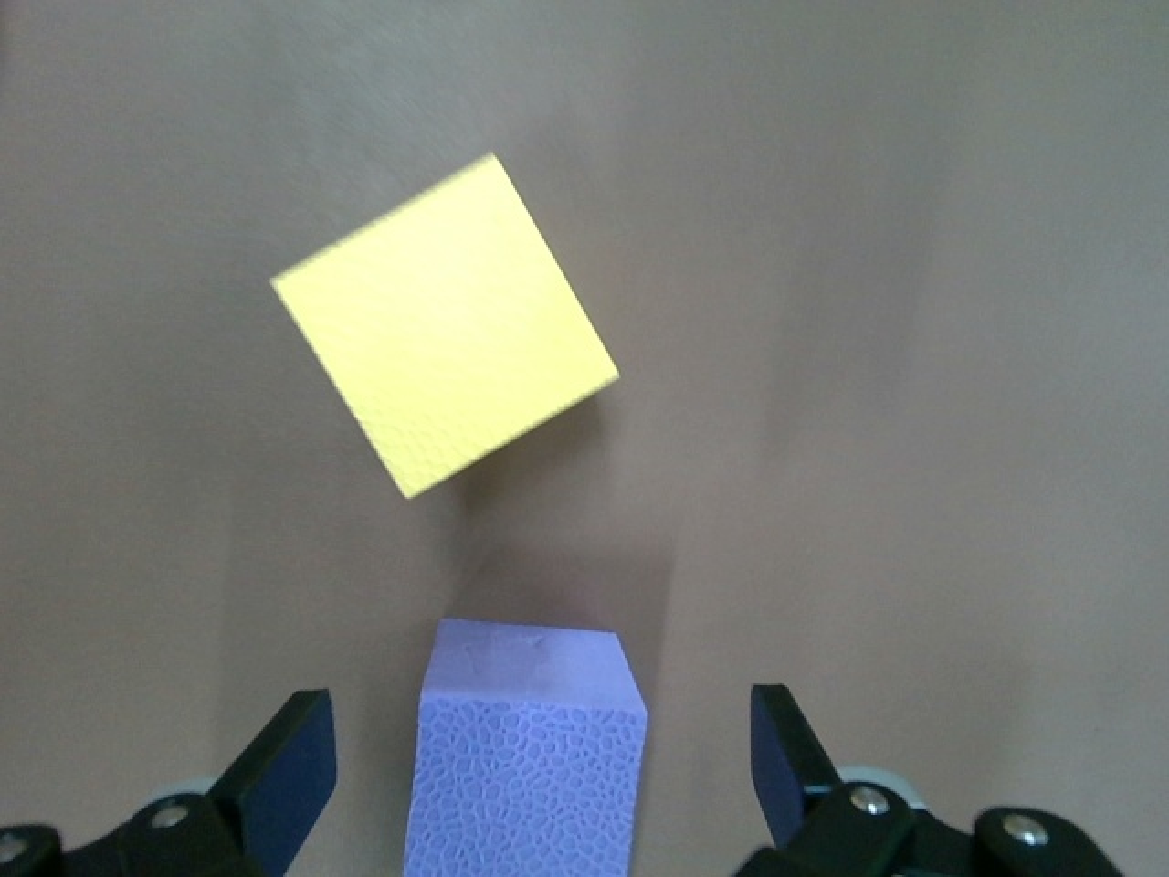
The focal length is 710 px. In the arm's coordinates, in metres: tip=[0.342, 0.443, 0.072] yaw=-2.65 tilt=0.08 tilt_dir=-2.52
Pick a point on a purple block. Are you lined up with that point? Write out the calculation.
Purple block: pixel (534, 711)
Where the gripper would land: (537, 592)
Offset right in the image ≈ -0.002 m
Offset up in the image ≈ -0.010 m
Image right, in the arm's axes = (cos(yaw), sin(yaw)) = (cos(-2.65), sin(-2.65)) = (-0.882, -0.472)
Image up, in the arm's axes = (-sin(yaw), cos(yaw)) = (0.472, -0.882)
Move = offset right × image right + offset up × image up = -0.002 × (-0.882, -0.472) + (-0.010) × (0.472, -0.882) = (-0.003, 0.010) m
New position = tip + move = (0.342, 0.443) + (-0.003, 0.010) = (0.339, 0.453) m
Distance to move = √((-0.003)² + 0.010²) = 0.010 m
Lined up (within 0.02 m)? 0.010 < 0.02, so yes
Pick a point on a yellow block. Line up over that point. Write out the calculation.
Yellow block: pixel (444, 320)
Where the gripper would land: (537, 592)
Offset right in the image ≈ -0.022 m
Offset up in the image ≈ 0.088 m
Image right, in the arm's axes = (cos(yaw), sin(yaw)) = (cos(-2.65), sin(-2.65)) = (-0.882, -0.472)
Image up, in the arm's axes = (-sin(yaw), cos(yaw)) = (0.472, -0.882)
Move = offset right × image right + offset up × image up = -0.022 × (-0.882, -0.472) + 0.088 × (0.472, -0.882) = (0.061, -0.067) m
New position = tip + move = (0.342, 0.443) + (0.061, -0.067) = (0.403, 0.376) m
Distance to move = √(0.061² + (-0.067)²) = 0.091 m
Lined up before moving (within 0.02 m)? 0.091 ≥ 0.02, so no
